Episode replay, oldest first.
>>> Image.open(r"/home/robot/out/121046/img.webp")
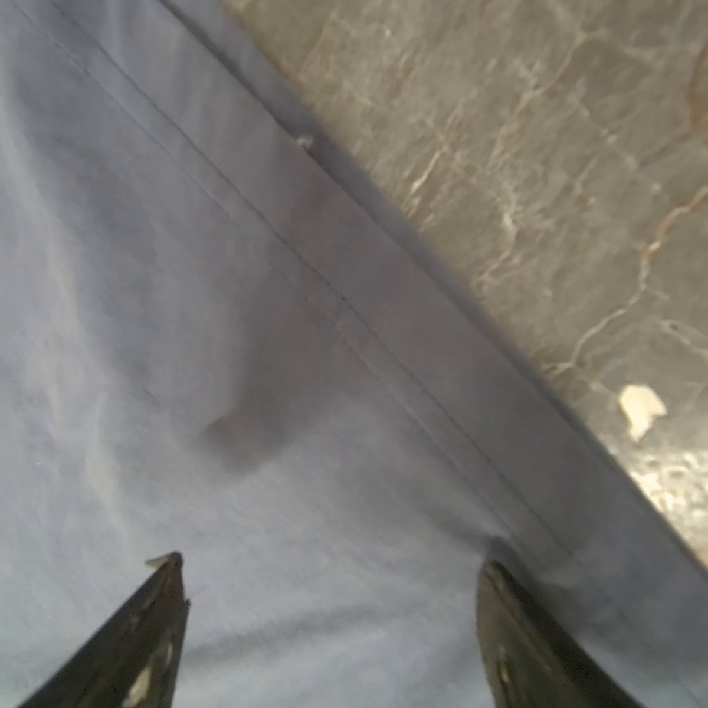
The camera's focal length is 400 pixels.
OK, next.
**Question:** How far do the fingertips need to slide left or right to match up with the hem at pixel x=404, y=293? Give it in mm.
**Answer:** Right: 17 mm

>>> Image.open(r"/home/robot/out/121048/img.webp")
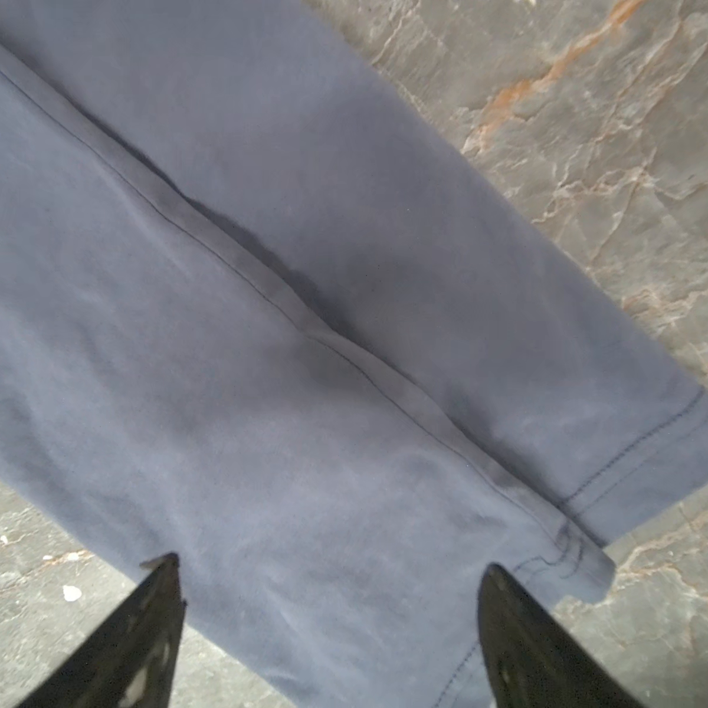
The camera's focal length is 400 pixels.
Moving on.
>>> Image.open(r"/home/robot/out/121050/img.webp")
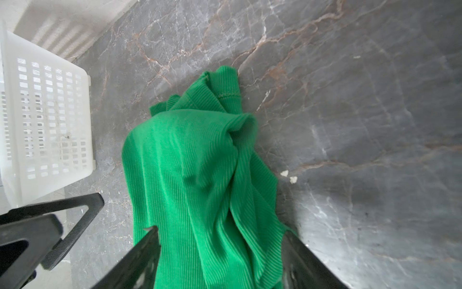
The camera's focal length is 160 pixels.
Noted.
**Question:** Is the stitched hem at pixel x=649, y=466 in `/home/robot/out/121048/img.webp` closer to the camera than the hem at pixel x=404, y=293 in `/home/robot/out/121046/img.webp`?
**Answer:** No

